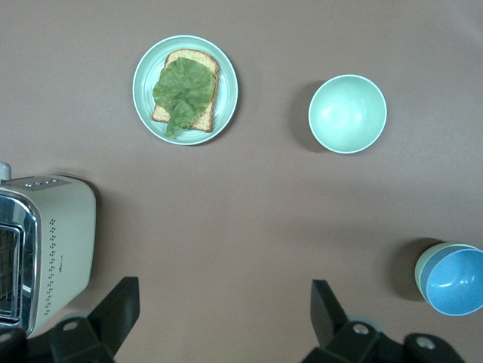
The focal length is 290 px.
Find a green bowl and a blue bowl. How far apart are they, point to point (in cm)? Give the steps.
Green bowl: pixel (420, 266), depth ~ 54.7 cm
Blue bowl: pixel (457, 281), depth ~ 56.7 cm
Offset across the image ~ 9.1 cm
Depth offset = 56.7 - 54.7 = 2.0 cm
Total distance = sqrt(offset across the image**2 + depth offset**2) = sqrt(9.1**2 + 2.0**2) = 9.3 cm
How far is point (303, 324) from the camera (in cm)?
62.0
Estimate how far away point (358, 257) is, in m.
0.59
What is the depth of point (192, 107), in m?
0.53
